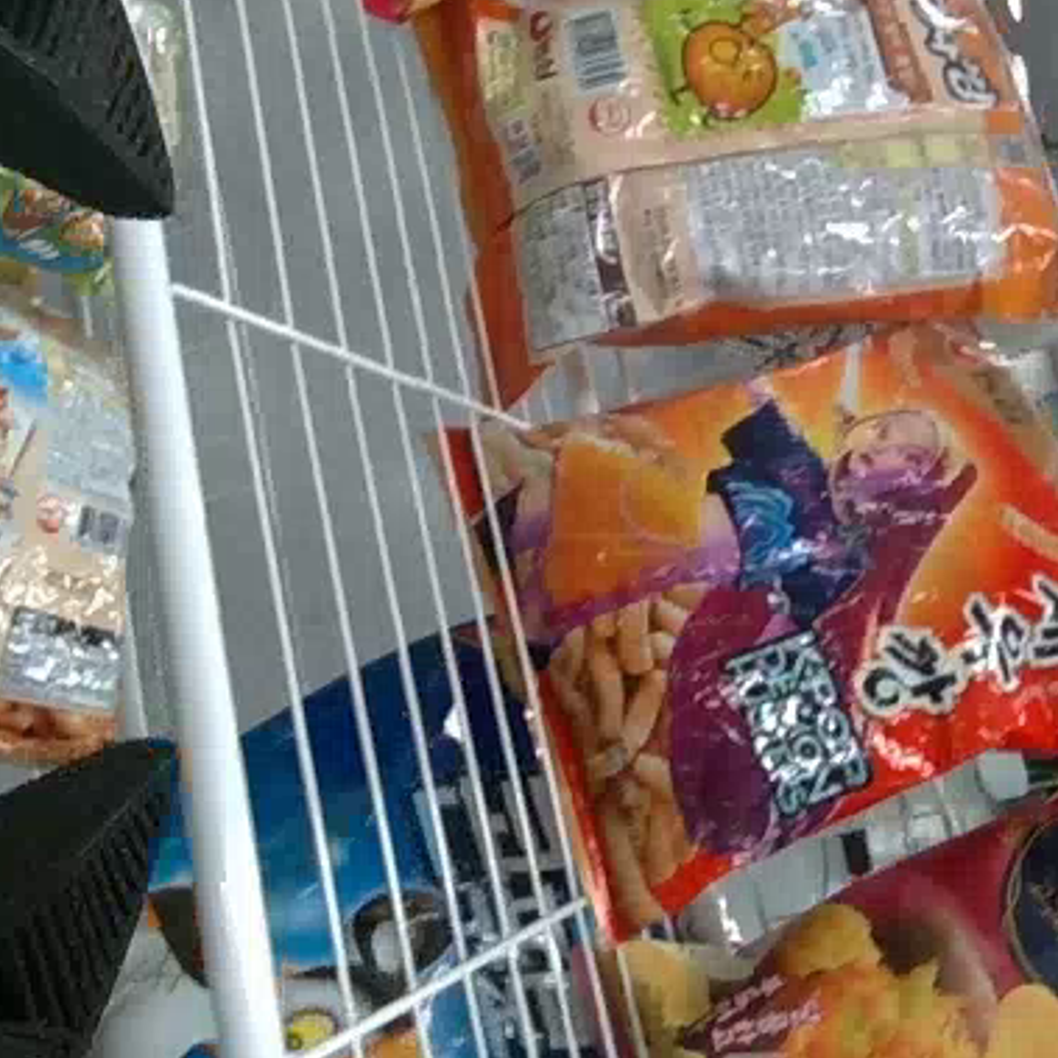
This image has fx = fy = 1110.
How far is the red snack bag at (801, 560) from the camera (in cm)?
35.9
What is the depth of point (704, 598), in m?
0.351
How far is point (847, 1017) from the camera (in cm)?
32.9
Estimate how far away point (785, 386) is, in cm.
37.9
